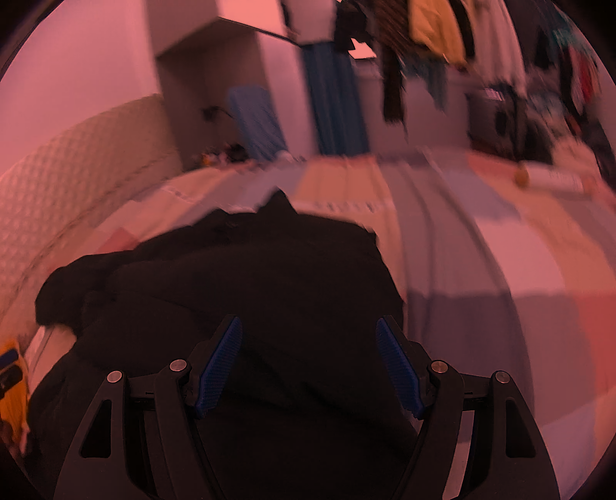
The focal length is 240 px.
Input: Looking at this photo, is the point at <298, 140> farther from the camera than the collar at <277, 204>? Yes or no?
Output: Yes.
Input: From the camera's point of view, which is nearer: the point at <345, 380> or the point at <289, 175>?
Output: The point at <345, 380>.
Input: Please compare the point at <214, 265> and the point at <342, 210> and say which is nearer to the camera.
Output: The point at <214, 265>.
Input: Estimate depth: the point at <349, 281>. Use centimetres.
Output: 18.8 cm.
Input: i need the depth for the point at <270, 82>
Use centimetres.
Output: 102.2 cm.
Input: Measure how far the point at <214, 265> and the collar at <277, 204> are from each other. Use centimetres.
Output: 23.1 cm.
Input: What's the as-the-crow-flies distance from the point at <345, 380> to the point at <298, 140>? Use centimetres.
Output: 159.2 cm.
